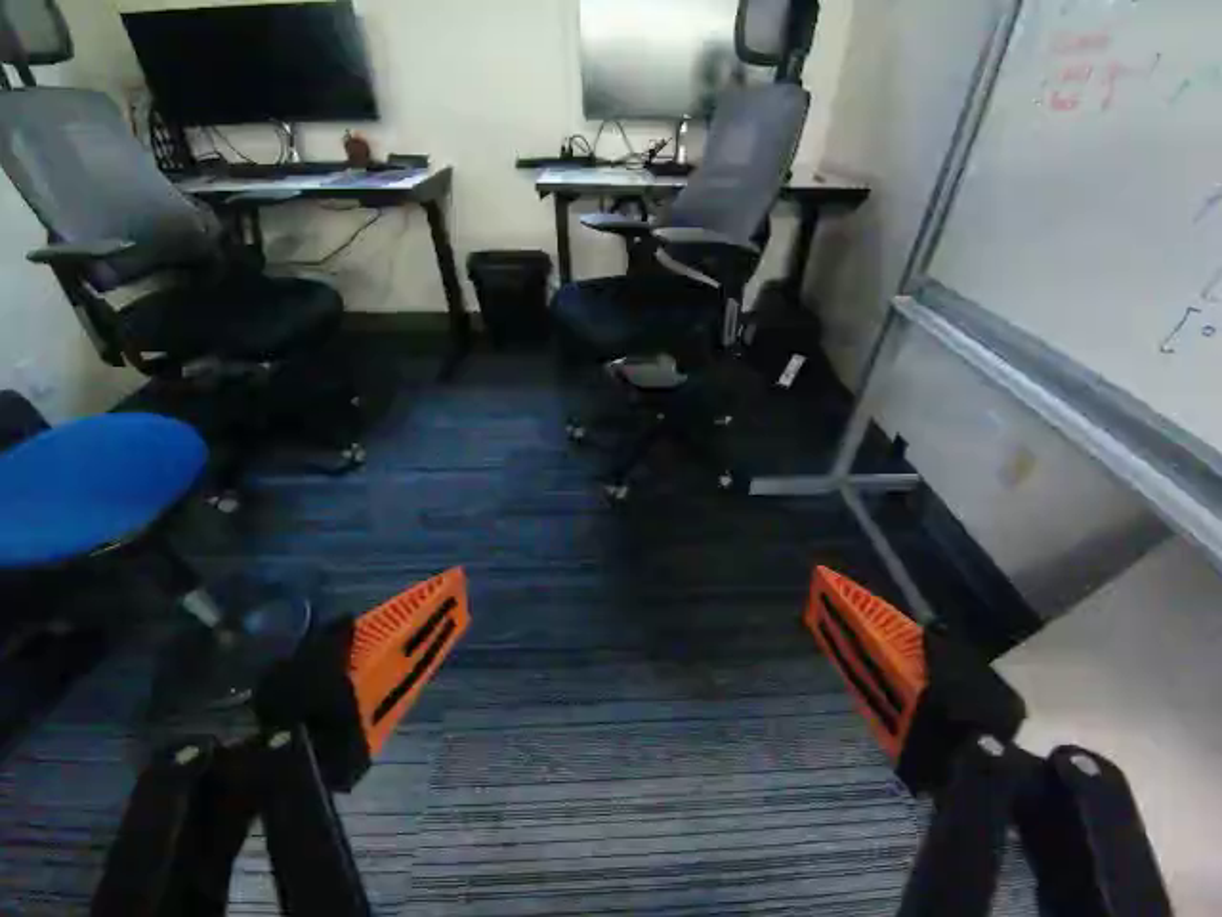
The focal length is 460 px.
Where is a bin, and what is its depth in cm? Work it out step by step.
Location: (508, 293)
Edge pixels: (508, 251), (508, 344)
Apparent size = 344 - 251 = 93 px
Real size ≈ 43.9 cm
Depth = focal length * real size / apparent size = 460 * 43.9 / 93 = 217.1 cm
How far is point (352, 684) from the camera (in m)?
0.116
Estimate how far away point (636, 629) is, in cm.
113.7
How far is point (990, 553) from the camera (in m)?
1.201
